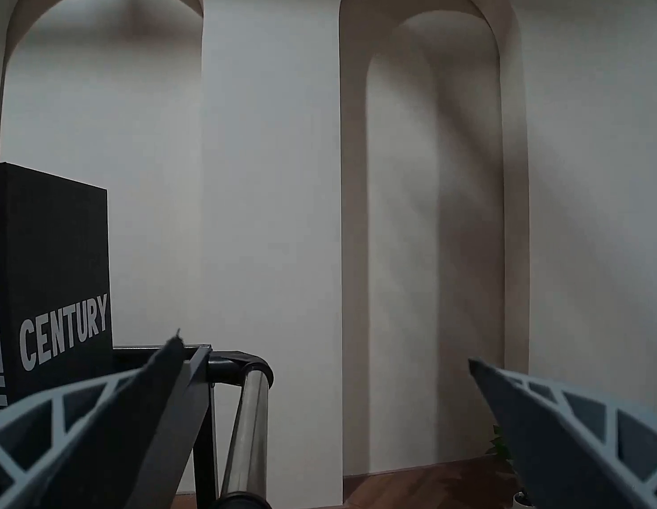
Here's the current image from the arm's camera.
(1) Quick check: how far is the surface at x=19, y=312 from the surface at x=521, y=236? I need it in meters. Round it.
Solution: 1.8
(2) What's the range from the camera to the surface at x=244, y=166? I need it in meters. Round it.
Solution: 1.5
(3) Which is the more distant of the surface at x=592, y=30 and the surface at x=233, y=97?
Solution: surface at x=592, y=30
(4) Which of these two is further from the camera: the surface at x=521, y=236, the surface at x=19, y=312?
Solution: surface at x=521, y=236
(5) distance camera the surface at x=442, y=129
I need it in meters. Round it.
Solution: 1.8
